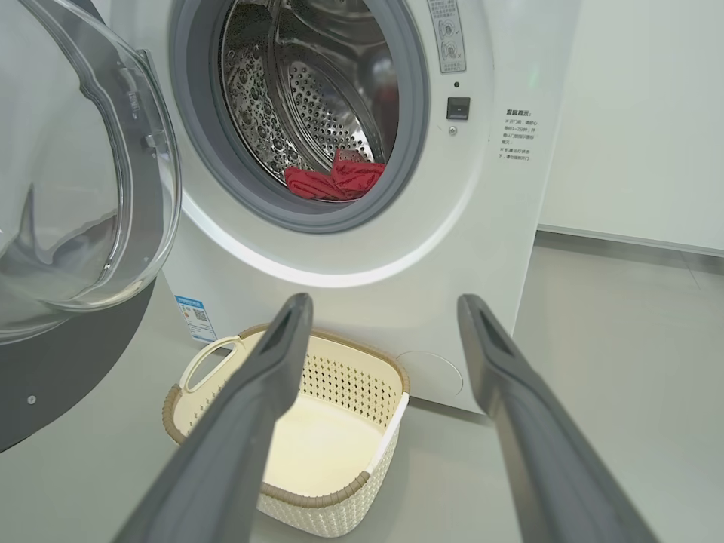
Which of the point at <682, 472> and the point at <633, 70> is at the greater distance from the camera?
=> The point at <633, 70>.
Work out how far the point at <626, 225> is from the camera's viewpoint. (Unit: inches)
=> 34.5 inches.
does the point at <679, 98> exceed 20 inches in distance from the camera
=> Yes.
camera to the point at <612, 237> distance pls
(Unit: inches)
=> 35.9 inches.
The point at <380, 135> — depth, in inches?
=> 27.8 inches.
how far away is the point at <169, 369> from the camera in this shot
(Unit: inches)
=> 26.8 inches.
How far from the point at <633, 70> is the point at <626, 225>, in inches?
=> 13.7 inches.
